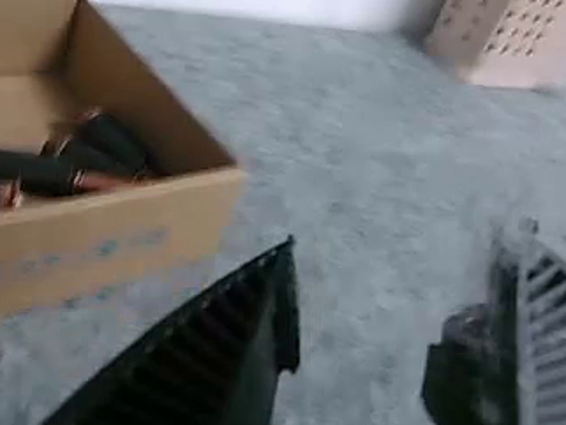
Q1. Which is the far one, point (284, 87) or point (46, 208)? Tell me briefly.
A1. Probably point (284, 87).

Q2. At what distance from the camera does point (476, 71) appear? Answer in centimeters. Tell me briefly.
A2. Roughly 62.6 cm.

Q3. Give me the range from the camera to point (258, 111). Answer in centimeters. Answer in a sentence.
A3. The camera is 46.5 cm from point (258, 111).

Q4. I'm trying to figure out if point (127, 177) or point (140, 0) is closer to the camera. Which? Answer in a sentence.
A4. It looks like point (127, 177) is nearer.

